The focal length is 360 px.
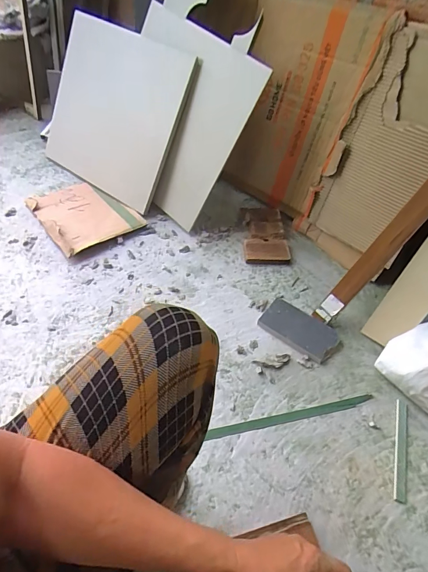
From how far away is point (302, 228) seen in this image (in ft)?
3.308

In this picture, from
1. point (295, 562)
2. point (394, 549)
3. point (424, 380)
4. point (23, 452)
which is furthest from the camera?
point (424, 380)

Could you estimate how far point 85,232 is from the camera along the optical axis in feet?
3.094

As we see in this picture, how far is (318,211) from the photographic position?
3.188 ft

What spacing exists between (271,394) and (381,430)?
0.222m

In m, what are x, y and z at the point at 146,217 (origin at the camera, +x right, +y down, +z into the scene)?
(-0.192, -0.193, 1.018)

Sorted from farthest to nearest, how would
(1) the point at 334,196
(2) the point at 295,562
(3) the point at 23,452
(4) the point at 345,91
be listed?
1. (1) the point at 334,196
2. (4) the point at 345,91
3. (2) the point at 295,562
4. (3) the point at 23,452

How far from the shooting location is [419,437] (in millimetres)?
705

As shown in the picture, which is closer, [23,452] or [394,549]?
[23,452]

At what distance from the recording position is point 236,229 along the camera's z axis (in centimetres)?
101.3

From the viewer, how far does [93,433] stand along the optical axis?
343 mm

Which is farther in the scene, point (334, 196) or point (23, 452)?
point (334, 196)

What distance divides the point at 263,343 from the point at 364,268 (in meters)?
0.270

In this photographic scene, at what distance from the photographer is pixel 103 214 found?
99.5 cm

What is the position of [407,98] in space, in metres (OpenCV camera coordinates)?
(0.397, -0.384, 0.736)

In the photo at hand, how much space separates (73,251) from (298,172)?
62.3 cm

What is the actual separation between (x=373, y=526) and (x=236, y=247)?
26.38 inches

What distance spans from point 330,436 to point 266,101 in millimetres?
807

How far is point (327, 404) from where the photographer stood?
73.7 cm

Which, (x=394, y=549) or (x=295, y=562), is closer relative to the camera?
(x=295, y=562)

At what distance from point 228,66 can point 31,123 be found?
67.9cm

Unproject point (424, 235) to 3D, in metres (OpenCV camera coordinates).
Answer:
(0.413, -0.098, 0.704)

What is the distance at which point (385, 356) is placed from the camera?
753 millimetres
